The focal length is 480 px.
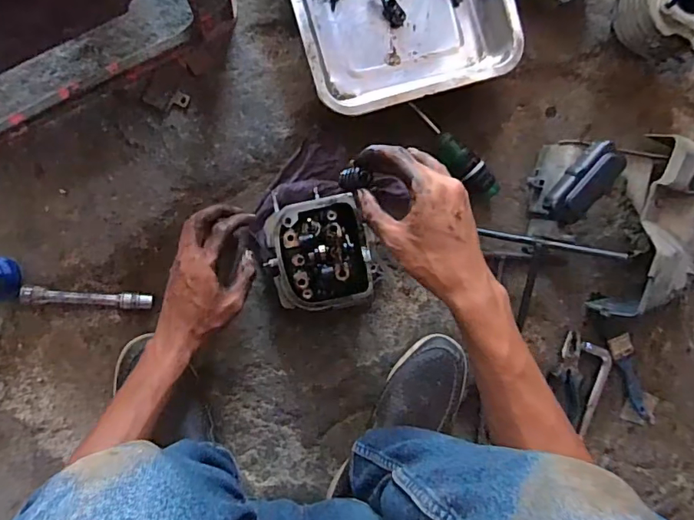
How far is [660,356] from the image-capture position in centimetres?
74.8

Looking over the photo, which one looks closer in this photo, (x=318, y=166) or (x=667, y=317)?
(x=318, y=166)

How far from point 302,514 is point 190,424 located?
168mm

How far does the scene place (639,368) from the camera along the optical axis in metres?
0.737

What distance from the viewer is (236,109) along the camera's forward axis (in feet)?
1.952

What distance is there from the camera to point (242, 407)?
648 millimetres

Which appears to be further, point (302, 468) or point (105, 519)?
point (302, 468)

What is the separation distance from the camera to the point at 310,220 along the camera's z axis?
1.848ft

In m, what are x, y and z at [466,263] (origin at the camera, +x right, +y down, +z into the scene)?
(0.101, 0.003, 0.416)

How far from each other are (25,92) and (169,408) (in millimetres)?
420

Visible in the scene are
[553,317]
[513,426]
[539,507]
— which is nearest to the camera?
[539,507]

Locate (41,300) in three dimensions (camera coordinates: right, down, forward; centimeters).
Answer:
(-36.9, 4.9, 55.9)

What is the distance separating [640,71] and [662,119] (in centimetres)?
7.5

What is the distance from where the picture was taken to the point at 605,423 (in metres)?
0.739

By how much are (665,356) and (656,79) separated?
0.404 m

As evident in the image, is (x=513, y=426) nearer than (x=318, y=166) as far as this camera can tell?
Yes

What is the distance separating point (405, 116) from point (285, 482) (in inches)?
20.32

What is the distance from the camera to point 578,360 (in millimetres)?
705

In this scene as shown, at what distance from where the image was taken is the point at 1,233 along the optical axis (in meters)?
0.566

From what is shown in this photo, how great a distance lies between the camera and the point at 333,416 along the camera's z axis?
65.9 cm

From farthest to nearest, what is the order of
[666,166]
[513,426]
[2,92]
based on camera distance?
1. [666,166]
2. [2,92]
3. [513,426]

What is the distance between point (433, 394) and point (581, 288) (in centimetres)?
26.5

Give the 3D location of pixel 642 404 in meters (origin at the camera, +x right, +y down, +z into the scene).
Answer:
(0.443, 0.218, 0.747)
